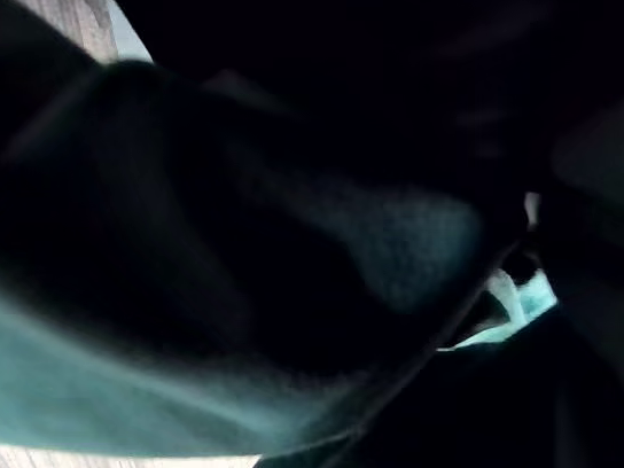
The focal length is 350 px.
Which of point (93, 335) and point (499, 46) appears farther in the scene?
point (499, 46)

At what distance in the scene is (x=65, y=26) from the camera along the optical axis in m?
0.45

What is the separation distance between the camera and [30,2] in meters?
0.42

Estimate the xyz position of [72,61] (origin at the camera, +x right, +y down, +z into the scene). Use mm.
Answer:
(-38, -27, 55)

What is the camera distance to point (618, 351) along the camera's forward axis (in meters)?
0.04

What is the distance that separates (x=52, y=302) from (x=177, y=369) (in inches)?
0.70

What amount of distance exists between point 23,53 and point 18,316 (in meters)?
0.04

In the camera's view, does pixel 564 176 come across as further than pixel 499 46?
No

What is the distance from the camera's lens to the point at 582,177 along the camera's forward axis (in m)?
0.05

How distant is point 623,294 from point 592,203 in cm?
1.3

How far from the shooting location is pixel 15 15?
55 millimetres

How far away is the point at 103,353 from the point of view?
0.05m

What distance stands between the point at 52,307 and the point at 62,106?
30 mm

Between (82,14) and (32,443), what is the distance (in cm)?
56.8

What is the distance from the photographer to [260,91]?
6.3 centimetres

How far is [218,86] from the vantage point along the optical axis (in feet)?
0.20

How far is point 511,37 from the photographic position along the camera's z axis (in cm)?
7.4

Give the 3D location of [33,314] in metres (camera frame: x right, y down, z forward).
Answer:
(-0.035, 0.010, 0.044)

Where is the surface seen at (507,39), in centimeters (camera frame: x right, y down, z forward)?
(4.3, -4.3, 7.5)

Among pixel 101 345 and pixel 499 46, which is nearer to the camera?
pixel 101 345
